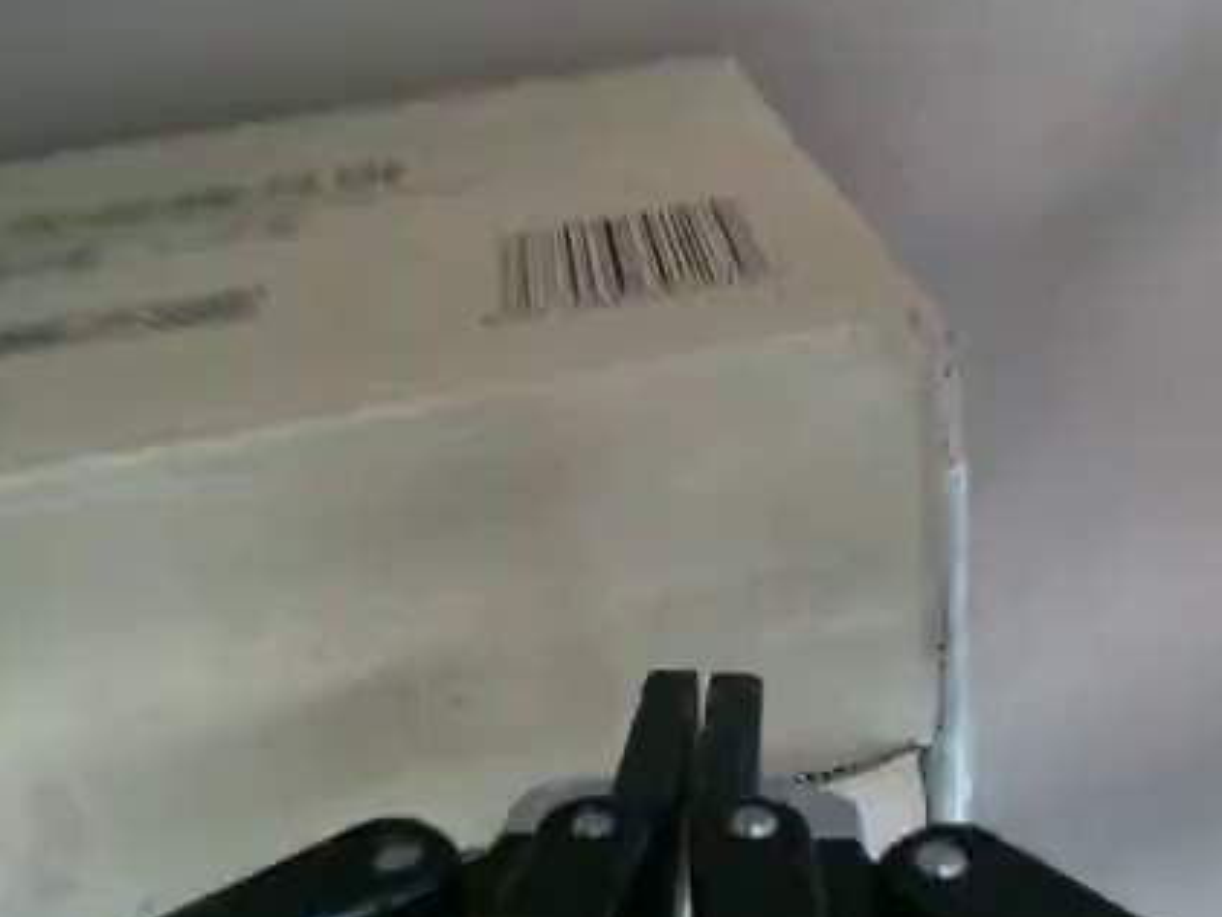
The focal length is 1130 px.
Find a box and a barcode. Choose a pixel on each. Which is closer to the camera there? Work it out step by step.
Box: pixel (294, 468), depth ≈ 19.0 cm
Barcode: pixel (677, 251), depth ≈ 23.9 cm
Compare the depths: 19.0 < 23.9
Closer: box
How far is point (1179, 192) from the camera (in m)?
0.442
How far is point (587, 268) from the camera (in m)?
0.235
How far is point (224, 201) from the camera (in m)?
0.290
